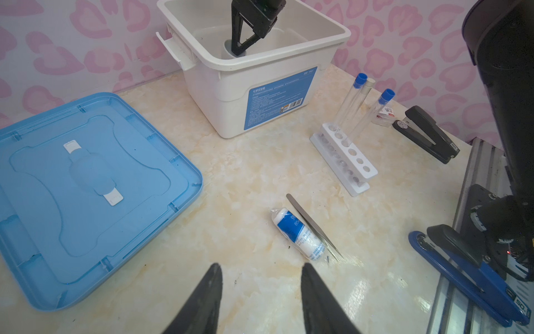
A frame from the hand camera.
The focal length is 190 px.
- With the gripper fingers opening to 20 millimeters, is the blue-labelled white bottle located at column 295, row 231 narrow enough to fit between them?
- no
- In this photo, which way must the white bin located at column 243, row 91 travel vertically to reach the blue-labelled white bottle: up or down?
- down
